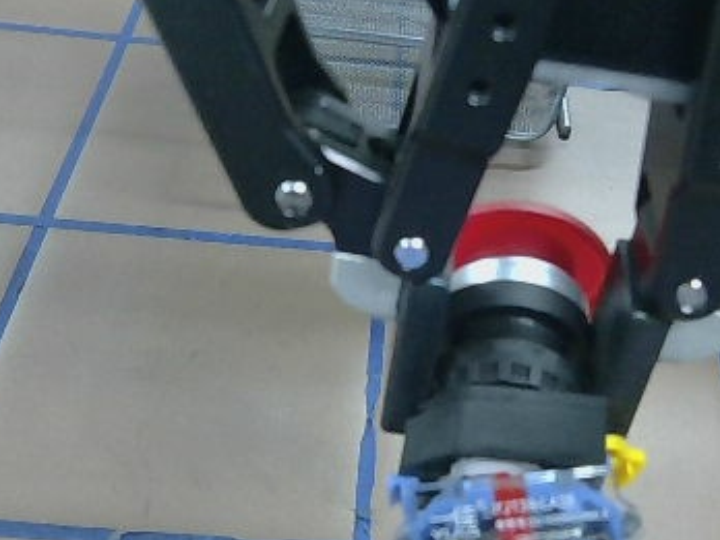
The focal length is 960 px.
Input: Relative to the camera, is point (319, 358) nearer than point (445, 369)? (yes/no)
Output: No.
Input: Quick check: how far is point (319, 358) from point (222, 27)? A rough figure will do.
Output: 50 cm.
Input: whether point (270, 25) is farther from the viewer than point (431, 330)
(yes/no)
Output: No.
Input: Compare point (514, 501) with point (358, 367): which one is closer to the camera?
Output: Point (514, 501).
